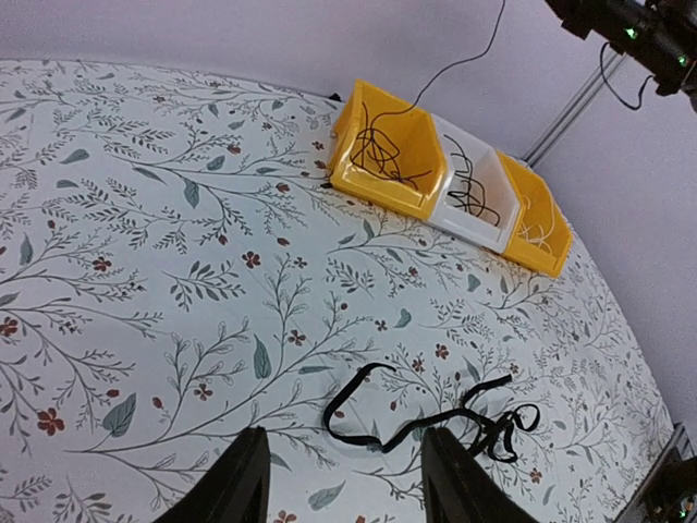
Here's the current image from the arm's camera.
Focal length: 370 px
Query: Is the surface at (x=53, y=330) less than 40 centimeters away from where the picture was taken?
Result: Yes.
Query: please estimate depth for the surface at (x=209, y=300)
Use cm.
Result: 27.4 centimeters.
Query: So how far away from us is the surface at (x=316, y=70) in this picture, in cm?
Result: 55.6 centimeters.
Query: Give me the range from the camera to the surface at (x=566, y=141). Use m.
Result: 0.782 meters.
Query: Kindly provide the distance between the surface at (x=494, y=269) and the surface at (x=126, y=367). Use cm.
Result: 43.7 centimeters.
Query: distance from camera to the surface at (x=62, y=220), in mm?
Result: 250 millimeters.
